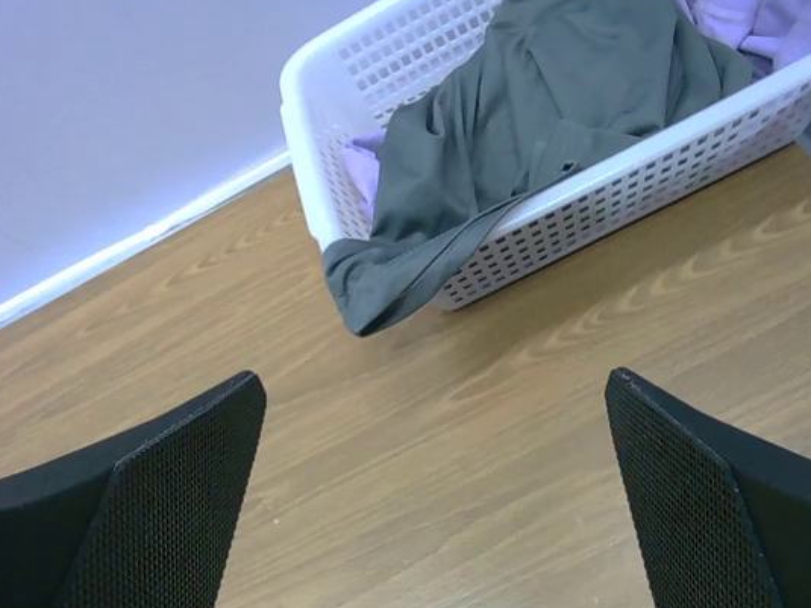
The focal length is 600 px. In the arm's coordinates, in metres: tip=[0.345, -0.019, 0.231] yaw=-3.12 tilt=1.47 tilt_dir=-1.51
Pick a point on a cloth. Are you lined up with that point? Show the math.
Cloth: at (590, 61)
Where the gripper would land if lowered vertically: (581, 552)
Offset right in the image ≈ 0.056 m
Offset up in the image ≈ 0.295 m
Image right, in the arm's axes = (cos(yaw), sin(yaw)) = (cos(-3.12), sin(-3.12)) = (-1.000, -0.022)
Image up, in the arm's axes = (-sin(yaw), cos(yaw)) = (0.022, -1.000)
Move = offset right × image right + offset up × image up = 0.056 × (-1.000, -0.022) + 0.295 × (0.022, -1.000) = (-0.050, -0.296) m
Target = tip + move = (0.345, -0.019) + (-0.050, -0.296) = (0.295, -0.315) m
Distance to move = √((-0.050)² + (-0.296)²) = 0.300 m
Lined up (within 0.02 m)? 0.300 ≥ 0.02, so no
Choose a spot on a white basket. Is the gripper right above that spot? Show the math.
White basket: at (378, 61)
Where the gripper would land if lowered vertically: (581, 552)
Offset right in the image ≈ -0.104 m
Offset up in the image ≈ 0.366 m
Image right, in the arm's axes = (cos(yaw), sin(yaw)) = (cos(-3.12), sin(-3.12)) = (-1.000, -0.022)
Image up, in the arm's axes = (-sin(yaw), cos(yaw)) = (0.022, -1.000)
Move = offset right × image right + offset up × image up = -0.104 × (-1.000, -0.022) + 0.366 × (0.022, -1.000) = (0.112, -0.364) m
Target = tip + move = (0.345, -0.019) + (0.112, -0.364) = (0.457, -0.383) m
Distance to move = √(0.112² + (-0.364)²) = 0.381 m
Lined up (within 0.02 m)? 0.381 ≥ 0.02, so no
